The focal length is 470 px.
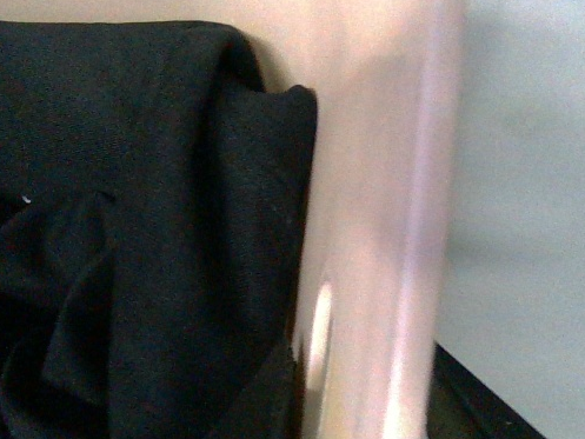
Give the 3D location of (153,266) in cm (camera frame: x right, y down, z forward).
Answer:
(-3.2, 1.1, 11.0)

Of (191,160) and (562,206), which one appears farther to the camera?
(562,206)

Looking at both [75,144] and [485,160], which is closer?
[75,144]

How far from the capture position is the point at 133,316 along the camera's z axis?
0.112 metres

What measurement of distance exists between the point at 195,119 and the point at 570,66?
26.1cm

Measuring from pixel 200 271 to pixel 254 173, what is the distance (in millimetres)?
26

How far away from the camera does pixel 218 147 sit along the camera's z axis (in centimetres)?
11.6

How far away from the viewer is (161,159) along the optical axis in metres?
0.115

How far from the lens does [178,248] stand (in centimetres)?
10.8

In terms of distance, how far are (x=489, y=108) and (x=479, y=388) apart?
236 mm

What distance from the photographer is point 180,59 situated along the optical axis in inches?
4.87

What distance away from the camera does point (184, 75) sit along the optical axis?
0.120m

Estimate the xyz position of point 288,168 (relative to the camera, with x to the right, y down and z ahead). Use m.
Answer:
(-0.001, -0.012, 0.116)

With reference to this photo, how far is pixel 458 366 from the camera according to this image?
0.083 metres

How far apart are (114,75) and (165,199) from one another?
0.065 meters

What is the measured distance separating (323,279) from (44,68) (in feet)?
0.426

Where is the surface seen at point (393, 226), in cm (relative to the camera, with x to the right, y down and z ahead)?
(1.4, 0.1, 6.3)

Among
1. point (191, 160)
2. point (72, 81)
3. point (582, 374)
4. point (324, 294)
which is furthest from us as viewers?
point (582, 374)

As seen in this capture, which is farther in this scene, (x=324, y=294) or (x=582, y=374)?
(x=582, y=374)

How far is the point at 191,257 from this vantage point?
4.26 inches

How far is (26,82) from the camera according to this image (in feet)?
0.542

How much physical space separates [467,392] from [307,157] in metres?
0.065

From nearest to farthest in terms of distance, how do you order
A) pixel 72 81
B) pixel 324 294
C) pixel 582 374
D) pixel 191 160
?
pixel 324 294 < pixel 191 160 < pixel 72 81 < pixel 582 374
